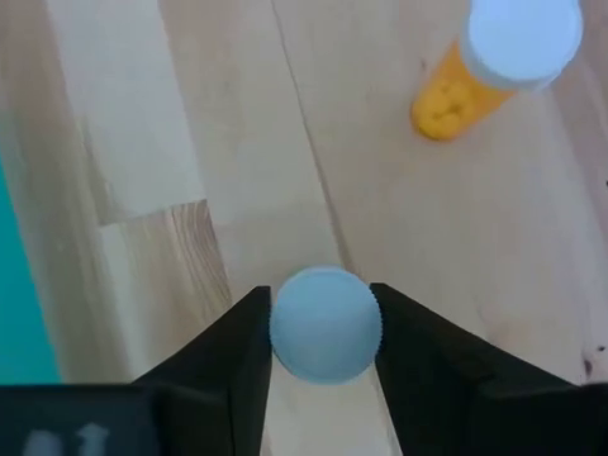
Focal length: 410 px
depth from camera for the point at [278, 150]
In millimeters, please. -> ~158 mm
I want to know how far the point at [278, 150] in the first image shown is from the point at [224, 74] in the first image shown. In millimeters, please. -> ~37 mm
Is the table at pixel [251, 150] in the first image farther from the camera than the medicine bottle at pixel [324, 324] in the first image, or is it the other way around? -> the table
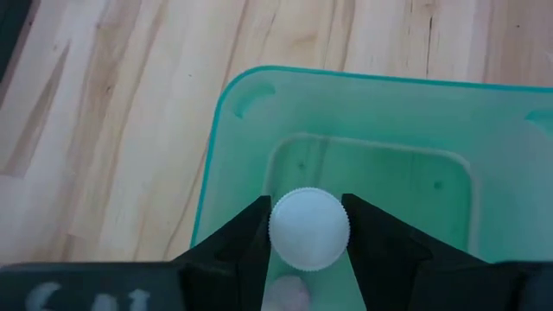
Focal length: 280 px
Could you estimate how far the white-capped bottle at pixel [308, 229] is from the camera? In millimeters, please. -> ~90 mm
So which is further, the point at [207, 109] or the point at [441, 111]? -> the point at [207, 109]
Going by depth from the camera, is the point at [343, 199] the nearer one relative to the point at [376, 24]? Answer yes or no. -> yes
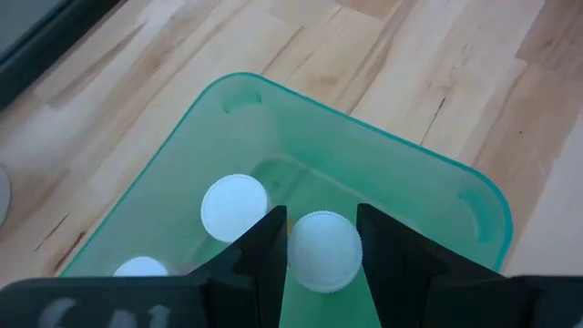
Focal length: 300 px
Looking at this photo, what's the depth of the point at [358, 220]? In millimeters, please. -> ~104 mm
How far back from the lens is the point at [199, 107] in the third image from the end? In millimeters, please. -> ~159 mm
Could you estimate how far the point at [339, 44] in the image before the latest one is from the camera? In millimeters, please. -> ~171 mm
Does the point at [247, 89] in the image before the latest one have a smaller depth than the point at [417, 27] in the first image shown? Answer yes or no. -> yes
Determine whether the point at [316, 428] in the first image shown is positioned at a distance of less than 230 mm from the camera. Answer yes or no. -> yes
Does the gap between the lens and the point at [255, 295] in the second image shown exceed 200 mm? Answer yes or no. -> no
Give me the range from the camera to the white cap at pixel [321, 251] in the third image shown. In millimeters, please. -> ~98 mm
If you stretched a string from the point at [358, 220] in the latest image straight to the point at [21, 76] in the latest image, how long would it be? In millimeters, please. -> ~306 mm
